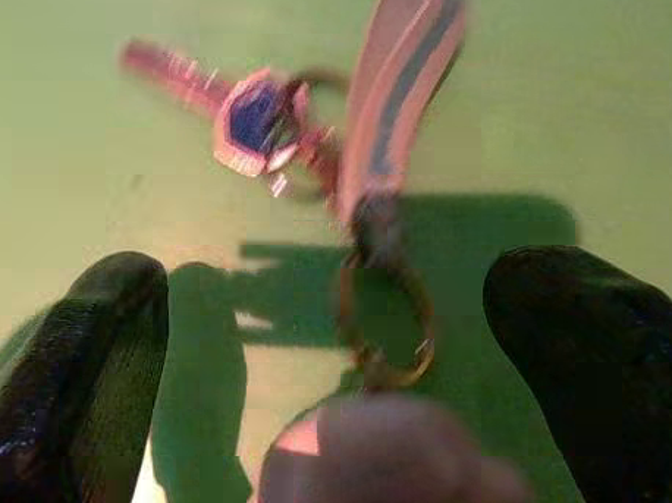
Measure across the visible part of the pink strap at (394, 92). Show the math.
True size: about 1.5 cm
Edges: (352, 76), (424, 105)
Apparent size = sqrt((424 - 352)^2 + (105 - 76)^2) = 78 px
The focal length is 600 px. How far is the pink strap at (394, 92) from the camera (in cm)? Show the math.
Distance from the camera = focal length * true size / apparent size = 600 * 1.5 / 78 = 11.5 cm
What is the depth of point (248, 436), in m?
0.109
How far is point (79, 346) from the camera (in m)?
0.069
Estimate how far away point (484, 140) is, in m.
0.122
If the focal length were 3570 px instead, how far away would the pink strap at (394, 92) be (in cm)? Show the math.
Distance from the camera = focal length * true size / apparent size = 3570 * 1.5 / 78 = 68.7 cm
